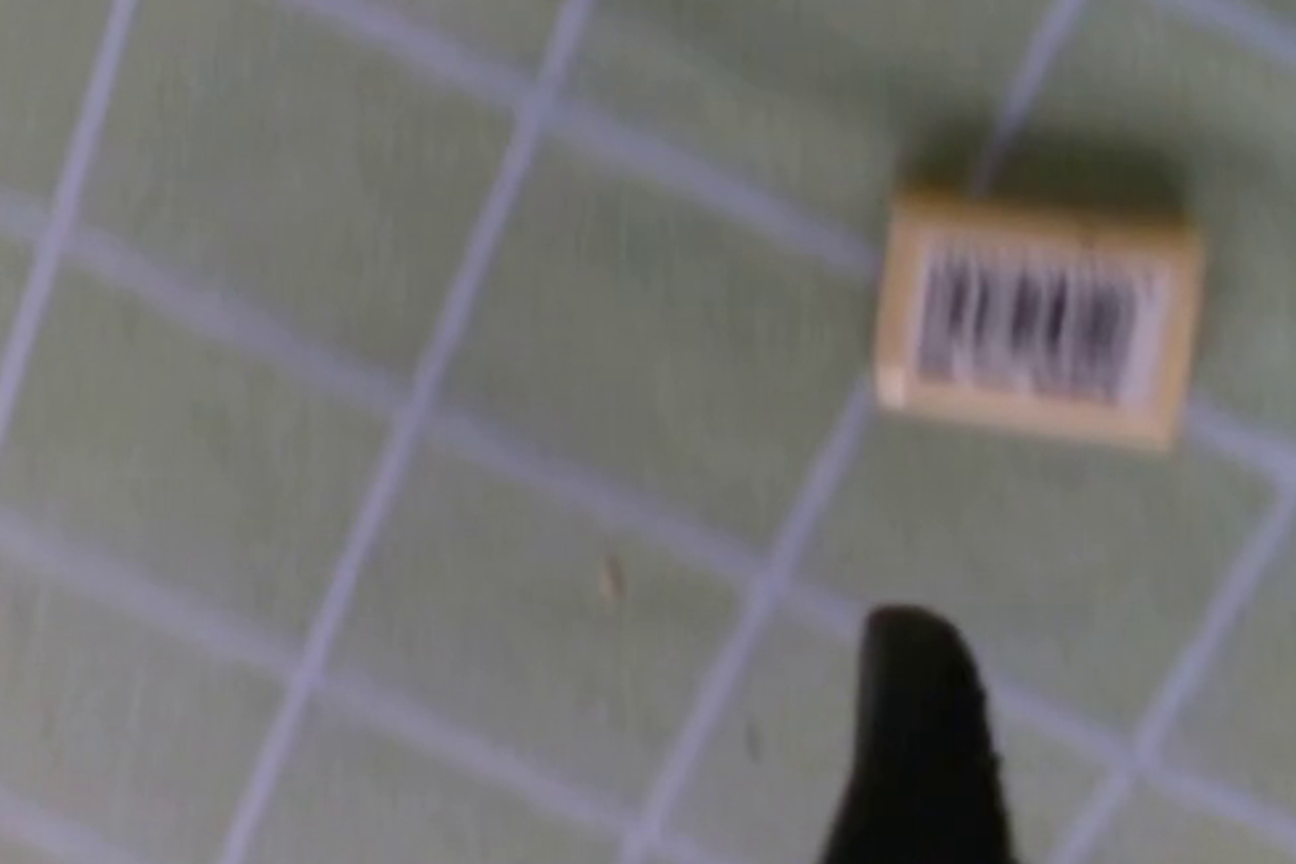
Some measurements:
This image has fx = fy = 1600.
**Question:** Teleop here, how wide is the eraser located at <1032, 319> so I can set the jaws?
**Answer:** Approximately 0.037m

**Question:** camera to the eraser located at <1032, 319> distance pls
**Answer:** Approximately 0.195m

